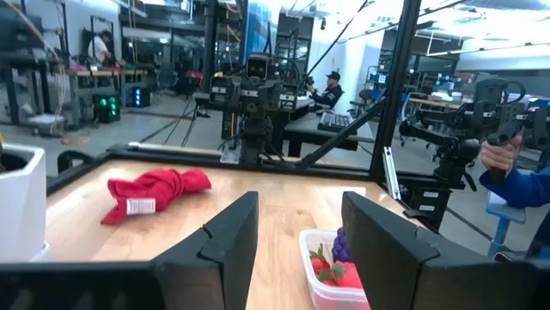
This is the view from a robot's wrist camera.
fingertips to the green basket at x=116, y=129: Can't see any green basket
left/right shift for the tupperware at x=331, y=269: 56 mm right
